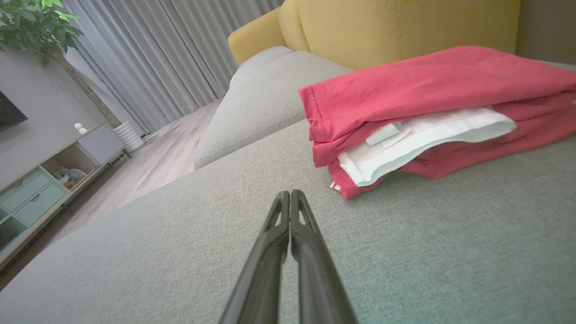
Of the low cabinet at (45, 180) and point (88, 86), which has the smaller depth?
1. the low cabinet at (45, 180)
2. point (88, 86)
1. the low cabinet at (45, 180)
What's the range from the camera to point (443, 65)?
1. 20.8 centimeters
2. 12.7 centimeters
1. 20.8 centimeters
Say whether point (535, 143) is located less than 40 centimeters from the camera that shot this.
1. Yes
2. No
1. Yes
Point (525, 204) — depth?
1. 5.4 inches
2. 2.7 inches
1. 5.4 inches
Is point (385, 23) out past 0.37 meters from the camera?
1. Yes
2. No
1. Yes
